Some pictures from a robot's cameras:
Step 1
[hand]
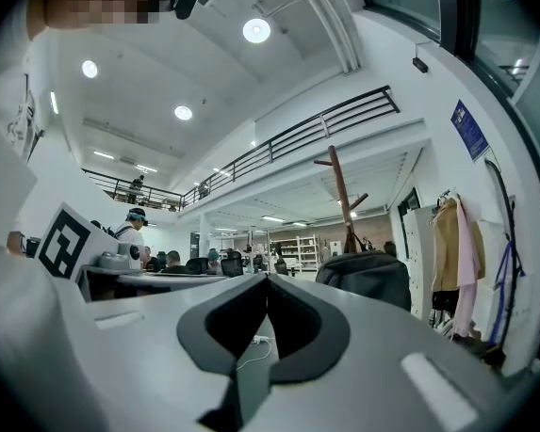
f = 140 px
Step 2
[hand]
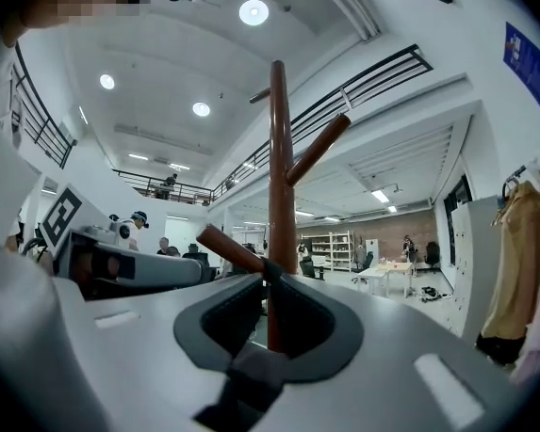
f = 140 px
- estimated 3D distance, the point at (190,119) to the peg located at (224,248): 6.70 metres
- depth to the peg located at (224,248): 0.12 metres
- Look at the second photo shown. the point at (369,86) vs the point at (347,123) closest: The point at (347,123)
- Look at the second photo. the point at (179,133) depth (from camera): 5.22 metres
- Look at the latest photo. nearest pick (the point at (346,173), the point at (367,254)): The point at (346,173)
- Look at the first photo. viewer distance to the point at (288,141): 2.82 metres
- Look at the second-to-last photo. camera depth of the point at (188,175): 6.30 metres
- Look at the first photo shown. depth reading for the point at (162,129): 4.42 metres
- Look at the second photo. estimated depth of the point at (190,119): 4.56 metres
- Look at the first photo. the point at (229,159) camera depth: 5.63 metres
